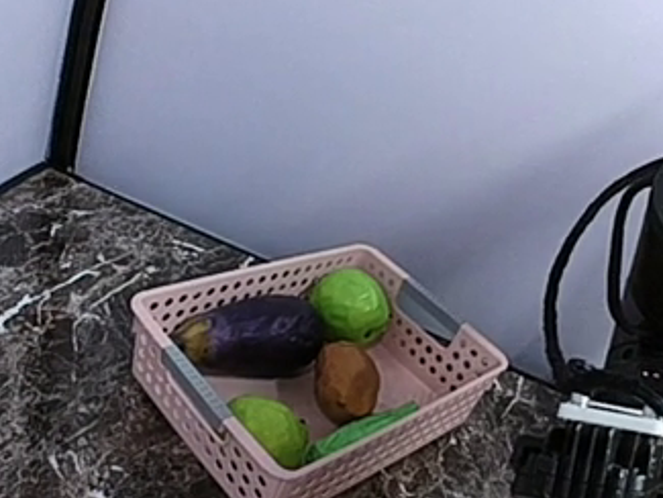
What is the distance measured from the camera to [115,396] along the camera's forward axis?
562mm

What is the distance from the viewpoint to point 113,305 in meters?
0.66

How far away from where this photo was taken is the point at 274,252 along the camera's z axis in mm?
889

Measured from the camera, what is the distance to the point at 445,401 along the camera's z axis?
1.873 feet

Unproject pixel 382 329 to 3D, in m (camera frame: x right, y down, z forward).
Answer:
(0.051, 0.081, 0.700)

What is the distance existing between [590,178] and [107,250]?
0.53m

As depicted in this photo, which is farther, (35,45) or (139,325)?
(35,45)

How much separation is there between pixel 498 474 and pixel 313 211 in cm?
38.7

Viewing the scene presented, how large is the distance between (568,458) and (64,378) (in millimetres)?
475

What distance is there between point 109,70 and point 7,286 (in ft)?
1.16

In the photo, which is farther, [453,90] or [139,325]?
[453,90]

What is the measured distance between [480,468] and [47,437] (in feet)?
1.27

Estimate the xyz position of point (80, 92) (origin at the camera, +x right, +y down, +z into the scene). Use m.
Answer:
(-0.328, -0.207, 0.865)

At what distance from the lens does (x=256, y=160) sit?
0.85 m

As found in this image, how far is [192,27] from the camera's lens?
805 millimetres

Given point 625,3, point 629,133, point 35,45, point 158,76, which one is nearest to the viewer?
point 625,3

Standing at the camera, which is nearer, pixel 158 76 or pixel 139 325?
pixel 139 325

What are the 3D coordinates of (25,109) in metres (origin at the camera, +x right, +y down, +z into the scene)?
(-0.375, -0.176, 0.795)

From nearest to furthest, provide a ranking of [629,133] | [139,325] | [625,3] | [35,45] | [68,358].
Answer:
[139,325]
[68,358]
[625,3]
[629,133]
[35,45]

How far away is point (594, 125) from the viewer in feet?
2.32

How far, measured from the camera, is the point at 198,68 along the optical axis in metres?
0.82

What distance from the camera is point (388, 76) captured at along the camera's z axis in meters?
0.76

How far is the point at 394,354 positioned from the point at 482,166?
230 millimetres
